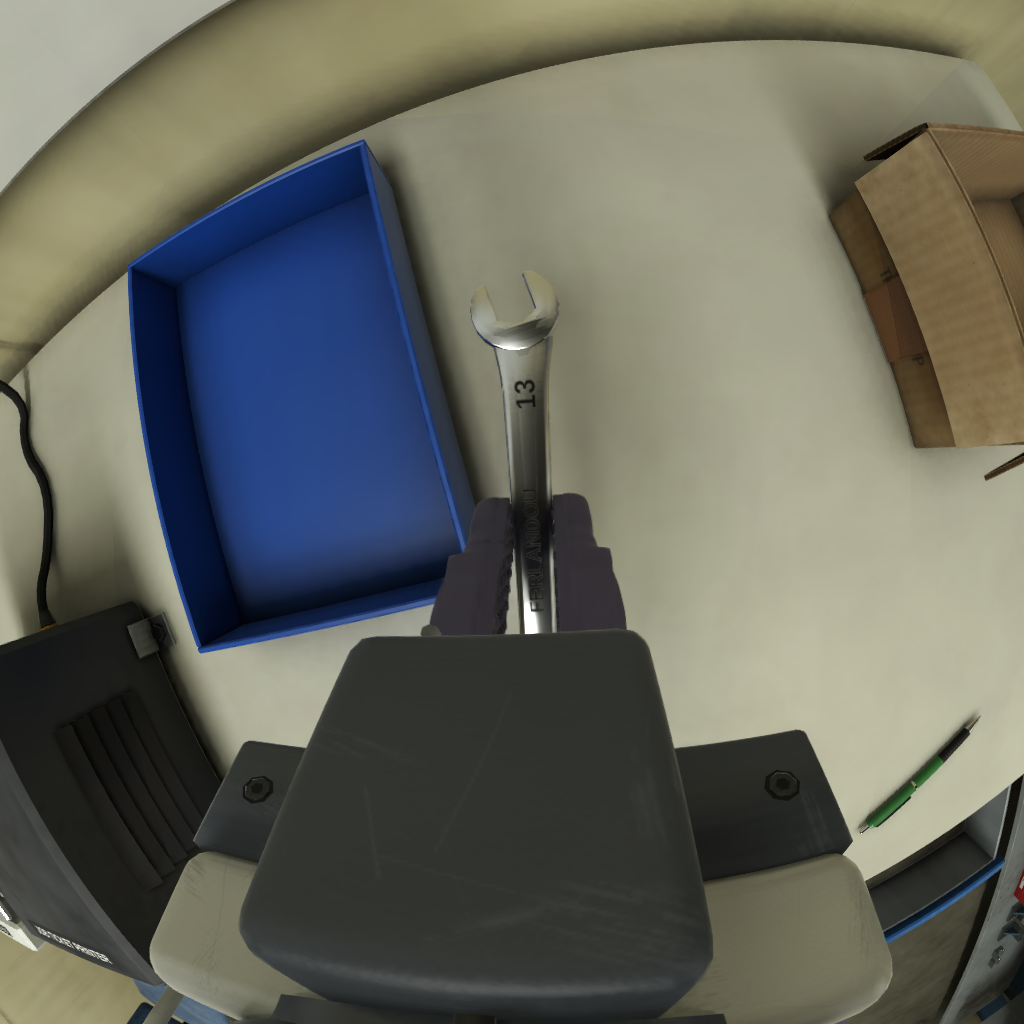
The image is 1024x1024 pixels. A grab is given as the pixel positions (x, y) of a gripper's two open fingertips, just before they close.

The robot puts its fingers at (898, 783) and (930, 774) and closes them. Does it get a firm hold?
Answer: No

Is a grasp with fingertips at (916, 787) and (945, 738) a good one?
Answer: No

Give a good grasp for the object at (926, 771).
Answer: [[916, 755], [924, 789]]

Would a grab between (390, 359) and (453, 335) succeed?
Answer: Yes

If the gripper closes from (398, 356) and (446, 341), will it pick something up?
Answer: Yes

